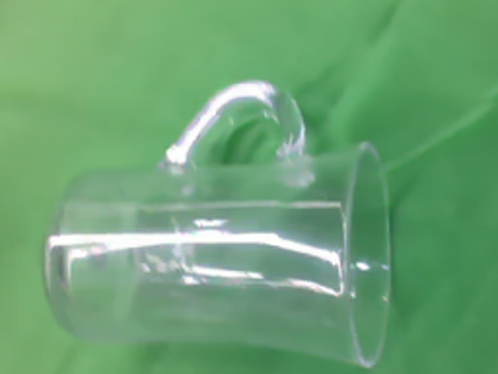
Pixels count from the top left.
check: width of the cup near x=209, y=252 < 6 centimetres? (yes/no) no
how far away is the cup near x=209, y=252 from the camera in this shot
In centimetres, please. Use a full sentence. The camera is separated from the cup near x=209, y=252 by 33.8 centimetres.
